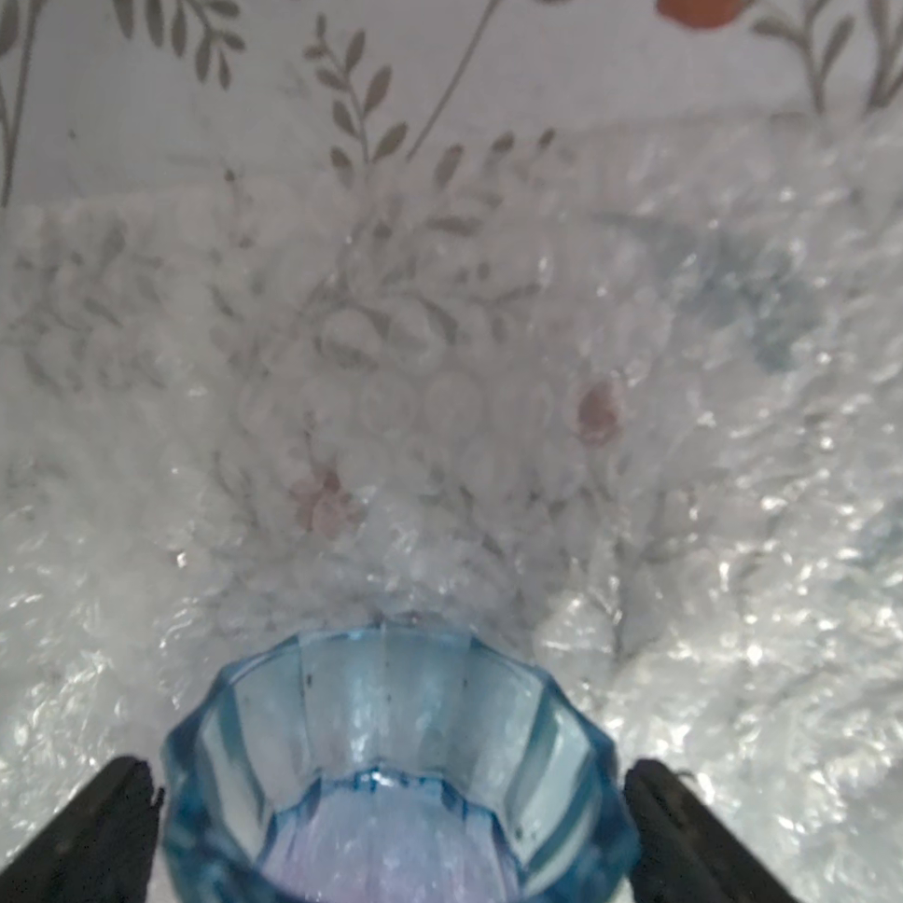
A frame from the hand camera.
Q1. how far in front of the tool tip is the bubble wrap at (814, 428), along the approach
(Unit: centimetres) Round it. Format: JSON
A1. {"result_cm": 2}

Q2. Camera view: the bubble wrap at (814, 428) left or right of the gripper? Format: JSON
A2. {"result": "right"}

